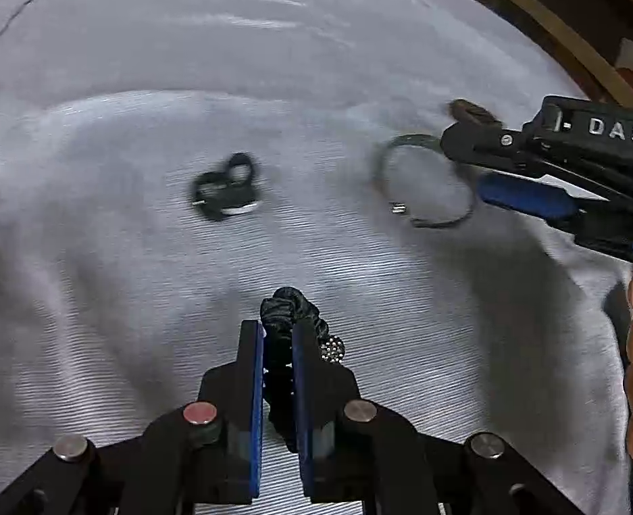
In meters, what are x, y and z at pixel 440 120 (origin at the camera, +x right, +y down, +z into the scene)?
(0.090, -0.095, 0.274)

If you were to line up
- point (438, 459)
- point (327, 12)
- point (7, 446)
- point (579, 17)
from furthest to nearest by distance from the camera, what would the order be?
point (579, 17) → point (327, 12) → point (7, 446) → point (438, 459)

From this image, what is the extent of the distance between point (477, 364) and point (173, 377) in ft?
0.434

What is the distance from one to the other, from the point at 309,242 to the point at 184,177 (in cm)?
6.8

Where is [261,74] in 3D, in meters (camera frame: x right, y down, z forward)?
(-0.035, -0.119, 0.251)

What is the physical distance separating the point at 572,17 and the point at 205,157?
990mm

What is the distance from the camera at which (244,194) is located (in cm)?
18.0

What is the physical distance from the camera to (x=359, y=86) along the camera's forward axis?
0.272m

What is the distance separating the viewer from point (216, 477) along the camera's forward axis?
6.6 centimetres

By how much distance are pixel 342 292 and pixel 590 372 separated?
0.154 meters

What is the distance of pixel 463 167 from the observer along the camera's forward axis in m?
0.247

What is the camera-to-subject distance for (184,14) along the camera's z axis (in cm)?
28.1

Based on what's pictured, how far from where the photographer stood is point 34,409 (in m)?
0.115

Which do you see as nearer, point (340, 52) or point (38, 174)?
point (38, 174)

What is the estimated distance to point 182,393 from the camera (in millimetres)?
137

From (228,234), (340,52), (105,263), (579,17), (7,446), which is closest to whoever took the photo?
(7,446)

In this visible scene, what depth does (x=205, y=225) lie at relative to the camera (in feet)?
0.584

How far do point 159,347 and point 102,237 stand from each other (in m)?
0.056

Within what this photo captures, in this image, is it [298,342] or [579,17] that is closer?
[298,342]

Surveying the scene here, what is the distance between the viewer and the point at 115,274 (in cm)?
15.3

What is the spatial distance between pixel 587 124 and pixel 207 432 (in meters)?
0.143

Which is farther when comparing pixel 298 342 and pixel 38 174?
pixel 38 174

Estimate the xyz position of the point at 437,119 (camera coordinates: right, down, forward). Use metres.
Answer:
(0.087, -0.094, 0.272)
